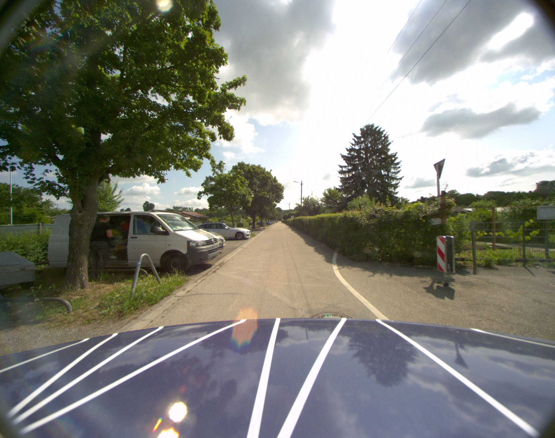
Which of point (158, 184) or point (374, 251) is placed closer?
point (158, 184)

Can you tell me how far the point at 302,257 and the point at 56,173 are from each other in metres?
7.36

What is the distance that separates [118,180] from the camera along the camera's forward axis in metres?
4.79

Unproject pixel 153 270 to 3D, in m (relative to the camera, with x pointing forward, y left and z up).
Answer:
(5.53, 3.56, -1.41)

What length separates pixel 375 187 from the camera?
3001 cm

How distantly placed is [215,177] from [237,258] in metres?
11.7

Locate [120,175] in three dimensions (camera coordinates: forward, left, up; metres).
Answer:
(4.88, 3.95, 1.15)

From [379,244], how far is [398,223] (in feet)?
2.84

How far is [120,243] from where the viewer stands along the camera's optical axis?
6.33m

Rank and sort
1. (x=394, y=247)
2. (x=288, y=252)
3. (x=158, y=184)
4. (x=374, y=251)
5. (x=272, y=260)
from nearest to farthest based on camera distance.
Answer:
(x=158, y=184), (x=394, y=247), (x=374, y=251), (x=272, y=260), (x=288, y=252)

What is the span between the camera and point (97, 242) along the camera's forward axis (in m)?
5.20

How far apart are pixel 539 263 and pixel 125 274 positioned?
13256 millimetres

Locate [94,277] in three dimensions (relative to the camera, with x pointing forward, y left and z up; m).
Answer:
(4.93, 4.66, -1.43)

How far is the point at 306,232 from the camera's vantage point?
1950cm

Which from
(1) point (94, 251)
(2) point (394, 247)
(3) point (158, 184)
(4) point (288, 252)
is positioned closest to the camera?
(3) point (158, 184)

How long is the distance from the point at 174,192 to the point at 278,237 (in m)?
13.3

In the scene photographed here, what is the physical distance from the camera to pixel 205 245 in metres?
6.14

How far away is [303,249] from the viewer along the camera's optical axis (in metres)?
10.3

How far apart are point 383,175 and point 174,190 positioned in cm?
3313

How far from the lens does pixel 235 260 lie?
8317 millimetres

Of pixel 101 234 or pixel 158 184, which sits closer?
pixel 158 184

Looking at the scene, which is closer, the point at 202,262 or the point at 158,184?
the point at 158,184

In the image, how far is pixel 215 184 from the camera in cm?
1815
